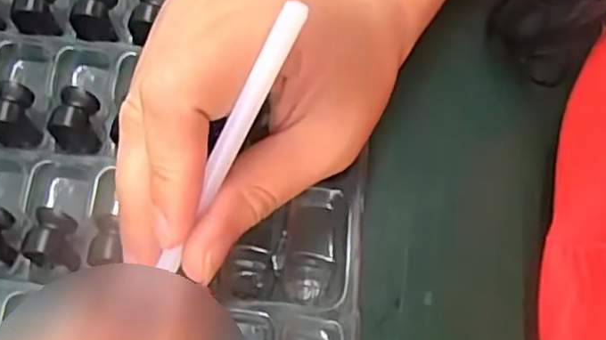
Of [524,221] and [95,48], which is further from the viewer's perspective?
[524,221]

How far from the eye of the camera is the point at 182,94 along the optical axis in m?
0.17

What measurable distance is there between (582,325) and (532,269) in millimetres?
64

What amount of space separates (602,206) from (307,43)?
0.12 meters

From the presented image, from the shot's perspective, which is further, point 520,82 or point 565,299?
point 520,82

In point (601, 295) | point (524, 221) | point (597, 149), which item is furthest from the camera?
point (524, 221)

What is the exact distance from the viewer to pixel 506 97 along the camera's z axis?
324 millimetres

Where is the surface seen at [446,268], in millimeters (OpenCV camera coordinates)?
(64, 44, 312)

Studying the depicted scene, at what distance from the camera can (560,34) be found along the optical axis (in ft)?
0.94

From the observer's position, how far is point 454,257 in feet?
1.03

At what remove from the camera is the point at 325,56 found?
207mm

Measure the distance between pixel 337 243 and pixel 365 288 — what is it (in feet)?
0.08

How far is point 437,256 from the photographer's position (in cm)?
31.6

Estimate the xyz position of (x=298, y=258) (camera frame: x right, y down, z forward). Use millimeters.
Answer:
(-2, 35, 269)

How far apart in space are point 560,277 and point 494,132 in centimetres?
9.6

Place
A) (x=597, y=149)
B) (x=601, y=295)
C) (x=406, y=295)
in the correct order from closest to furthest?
(x=601, y=295), (x=597, y=149), (x=406, y=295)

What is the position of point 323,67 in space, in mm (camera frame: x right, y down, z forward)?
(6, -31, 206)

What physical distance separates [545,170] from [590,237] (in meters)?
0.07

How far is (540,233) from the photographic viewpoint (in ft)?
1.00

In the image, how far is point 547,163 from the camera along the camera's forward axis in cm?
30.9

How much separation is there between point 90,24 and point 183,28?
0.335ft

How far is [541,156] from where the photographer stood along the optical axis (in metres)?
0.31

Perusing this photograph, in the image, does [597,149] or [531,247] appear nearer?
[597,149]
